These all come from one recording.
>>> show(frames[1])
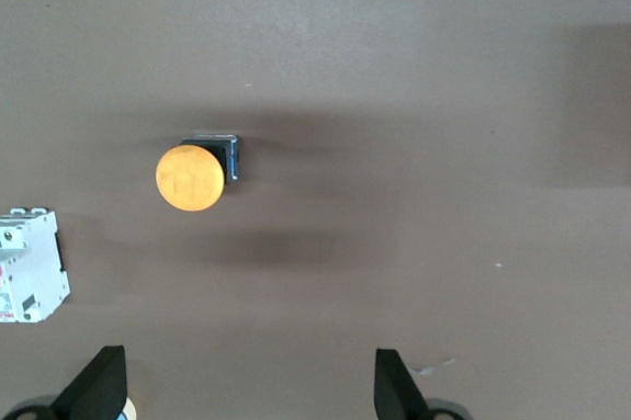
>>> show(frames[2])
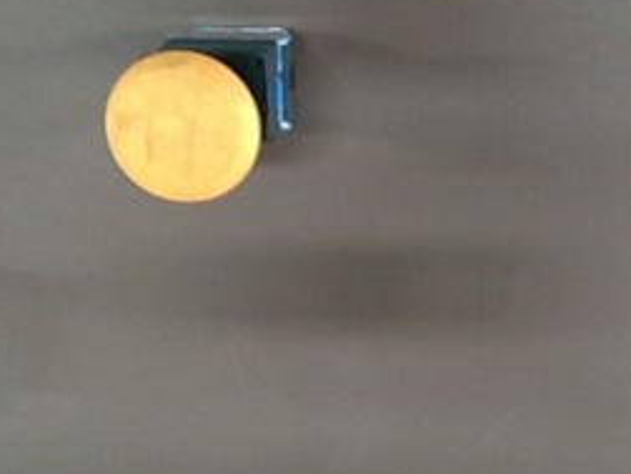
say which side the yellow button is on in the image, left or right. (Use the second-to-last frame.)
Left
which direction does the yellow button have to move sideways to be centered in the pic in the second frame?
Right
